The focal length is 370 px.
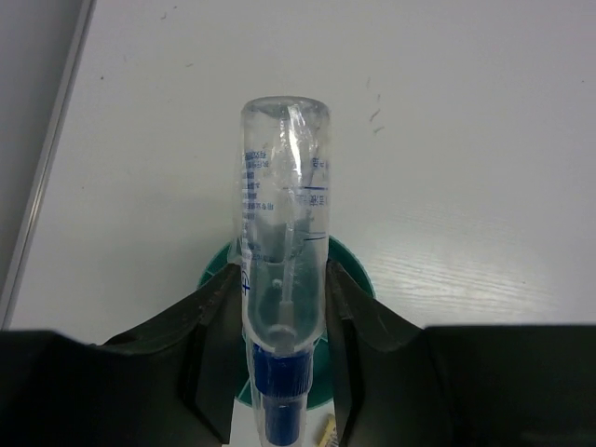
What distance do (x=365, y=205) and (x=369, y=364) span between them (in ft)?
1.14

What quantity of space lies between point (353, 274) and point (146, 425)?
249 mm

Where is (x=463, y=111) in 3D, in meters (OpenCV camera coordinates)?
(0.181, -0.126, 0.405)

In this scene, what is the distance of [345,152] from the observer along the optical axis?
0.40m

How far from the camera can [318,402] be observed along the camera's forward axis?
28.6 centimetres

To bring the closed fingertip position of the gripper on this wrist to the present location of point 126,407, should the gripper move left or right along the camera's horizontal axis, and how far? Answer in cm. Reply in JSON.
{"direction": "left", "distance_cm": 1.9}

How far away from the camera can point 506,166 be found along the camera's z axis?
39.5 cm

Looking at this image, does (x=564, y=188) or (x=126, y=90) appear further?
(x=126, y=90)

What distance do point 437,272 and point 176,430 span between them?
354mm

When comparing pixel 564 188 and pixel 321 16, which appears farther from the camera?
pixel 321 16

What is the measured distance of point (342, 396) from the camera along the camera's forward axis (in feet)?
0.29

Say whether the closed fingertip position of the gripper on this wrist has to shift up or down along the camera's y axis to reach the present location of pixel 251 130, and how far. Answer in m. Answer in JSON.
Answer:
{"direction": "up", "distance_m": 0.050}

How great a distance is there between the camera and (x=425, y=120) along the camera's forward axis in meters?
0.41

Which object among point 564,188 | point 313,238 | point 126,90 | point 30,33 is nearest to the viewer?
point 313,238

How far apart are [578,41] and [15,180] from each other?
2.306ft

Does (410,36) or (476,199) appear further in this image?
(410,36)

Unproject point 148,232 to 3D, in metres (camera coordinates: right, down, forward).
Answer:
(-0.166, 0.009, 0.395)

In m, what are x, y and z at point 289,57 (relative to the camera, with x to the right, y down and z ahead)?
(-0.014, -0.192, 0.419)

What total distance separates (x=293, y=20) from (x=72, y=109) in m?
0.28

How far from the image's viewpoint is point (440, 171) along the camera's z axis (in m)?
0.40

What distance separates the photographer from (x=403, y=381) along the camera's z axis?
1.86 inches

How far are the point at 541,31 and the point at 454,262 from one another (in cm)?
28.7

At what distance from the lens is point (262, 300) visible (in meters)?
0.13

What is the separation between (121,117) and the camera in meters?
0.41

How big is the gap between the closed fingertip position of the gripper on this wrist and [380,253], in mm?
253

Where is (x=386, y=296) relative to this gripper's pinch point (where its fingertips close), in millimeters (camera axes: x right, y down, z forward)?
(95, 57, 230)

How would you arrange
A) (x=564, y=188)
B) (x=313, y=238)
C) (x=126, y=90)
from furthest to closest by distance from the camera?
(x=126, y=90) > (x=564, y=188) > (x=313, y=238)
